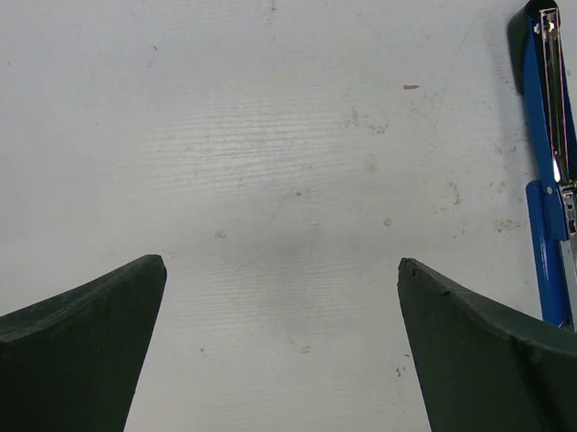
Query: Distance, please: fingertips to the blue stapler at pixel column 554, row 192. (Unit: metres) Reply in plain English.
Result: The Euclidean distance from the gripper fingertips to the blue stapler at pixel column 554, row 192 is 0.263 metres.
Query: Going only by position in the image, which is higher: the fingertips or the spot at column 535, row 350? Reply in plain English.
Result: The fingertips are higher in the image.
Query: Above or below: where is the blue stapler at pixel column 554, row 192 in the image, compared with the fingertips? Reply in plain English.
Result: In the image, the blue stapler at pixel column 554, row 192 is above the fingertips.
